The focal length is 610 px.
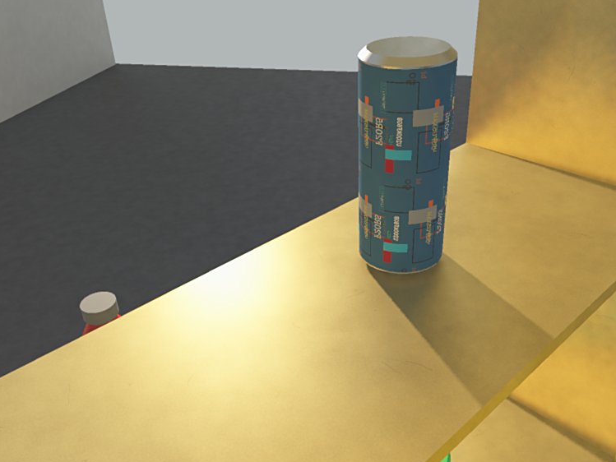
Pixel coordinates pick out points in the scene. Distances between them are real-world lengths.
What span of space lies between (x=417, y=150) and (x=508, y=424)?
38.5 cm

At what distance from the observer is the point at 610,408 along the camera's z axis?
546 millimetres

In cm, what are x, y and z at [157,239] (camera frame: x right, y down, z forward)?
(-70.2, 4.0, 282.7)

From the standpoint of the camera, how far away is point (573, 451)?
1.873ft

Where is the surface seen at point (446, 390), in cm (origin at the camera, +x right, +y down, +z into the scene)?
(6.7, 7.7, 29.2)

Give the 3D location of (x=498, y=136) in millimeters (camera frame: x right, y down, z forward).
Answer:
(164, -82, 524)

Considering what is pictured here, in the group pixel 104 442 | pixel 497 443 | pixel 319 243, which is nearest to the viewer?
pixel 104 442

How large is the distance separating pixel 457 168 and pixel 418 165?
182 millimetres

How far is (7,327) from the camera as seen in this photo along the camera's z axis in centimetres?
230.7

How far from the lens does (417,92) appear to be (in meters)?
0.313

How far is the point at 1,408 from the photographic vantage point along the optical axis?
0.295m

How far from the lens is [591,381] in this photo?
1.803 feet

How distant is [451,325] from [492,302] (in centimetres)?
3.3

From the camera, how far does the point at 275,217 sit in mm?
2958

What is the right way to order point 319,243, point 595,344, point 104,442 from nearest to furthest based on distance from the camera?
1. point 104,442
2. point 319,243
3. point 595,344

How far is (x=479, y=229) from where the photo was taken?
1.375 ft

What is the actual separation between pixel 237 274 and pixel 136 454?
14.1cm

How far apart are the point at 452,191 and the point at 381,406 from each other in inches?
9.07

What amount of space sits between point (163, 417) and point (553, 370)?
0.421 metres

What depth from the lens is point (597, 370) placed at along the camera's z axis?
0.541 m

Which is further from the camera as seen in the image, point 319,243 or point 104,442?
point 319,243

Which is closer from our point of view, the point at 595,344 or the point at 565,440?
the point at 595,344
